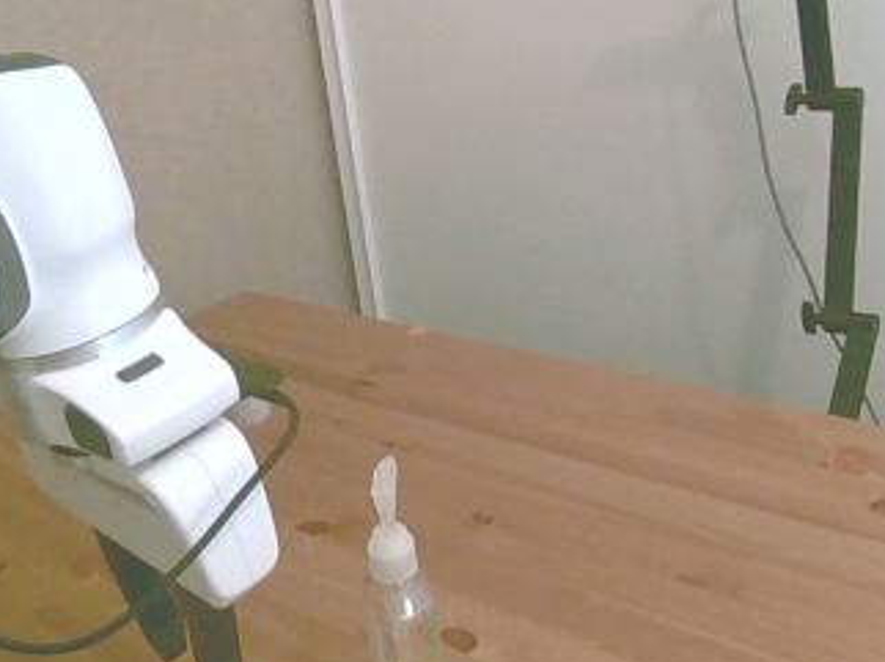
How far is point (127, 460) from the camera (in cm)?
46.4
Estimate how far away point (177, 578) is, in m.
0.533
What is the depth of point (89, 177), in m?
0.487
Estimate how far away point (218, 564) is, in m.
0.479
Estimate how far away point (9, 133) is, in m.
0.465
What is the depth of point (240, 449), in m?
0.491
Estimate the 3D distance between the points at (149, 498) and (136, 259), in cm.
11.1
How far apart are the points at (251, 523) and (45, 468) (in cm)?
16.9
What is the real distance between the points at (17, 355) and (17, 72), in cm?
12.9
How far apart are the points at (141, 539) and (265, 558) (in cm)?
7.2
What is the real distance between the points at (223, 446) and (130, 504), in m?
0.070
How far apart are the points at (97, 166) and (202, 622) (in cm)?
23.1
